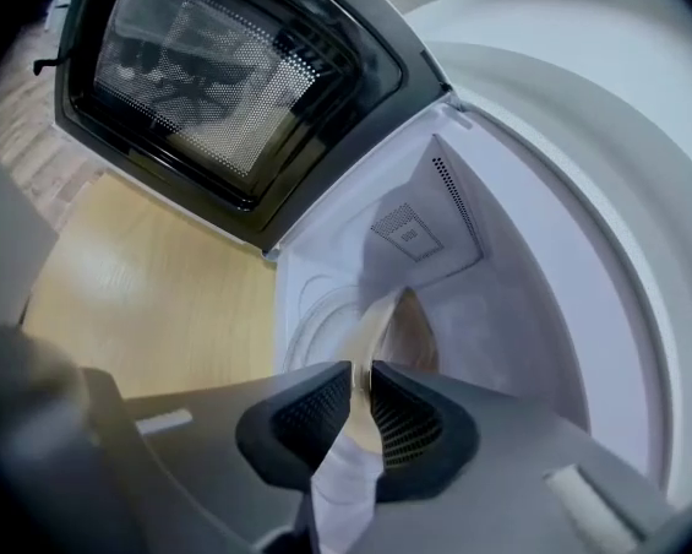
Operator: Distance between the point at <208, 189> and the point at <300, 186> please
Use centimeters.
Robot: about 9.1 cm
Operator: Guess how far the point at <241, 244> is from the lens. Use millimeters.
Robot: about 200 mm
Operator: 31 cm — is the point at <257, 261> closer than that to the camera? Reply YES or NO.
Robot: YES
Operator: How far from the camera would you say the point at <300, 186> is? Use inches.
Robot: about 5.8 in
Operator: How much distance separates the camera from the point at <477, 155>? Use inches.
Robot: about 2.8 in
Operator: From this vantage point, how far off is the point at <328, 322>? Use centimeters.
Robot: about 19.9 cm
